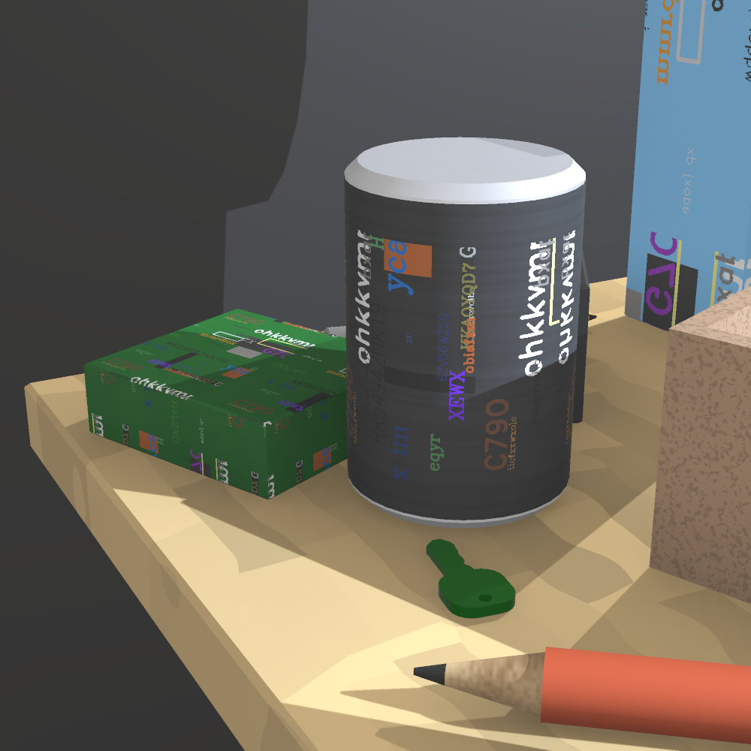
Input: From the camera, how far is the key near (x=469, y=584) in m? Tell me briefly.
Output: The key near (x=469, y=584) sits about 0.379 meters away.
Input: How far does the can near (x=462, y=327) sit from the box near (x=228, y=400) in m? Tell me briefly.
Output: Estimated: 0.095 meters.
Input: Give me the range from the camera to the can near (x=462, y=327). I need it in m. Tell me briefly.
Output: Somewhere near 0.389 meters.
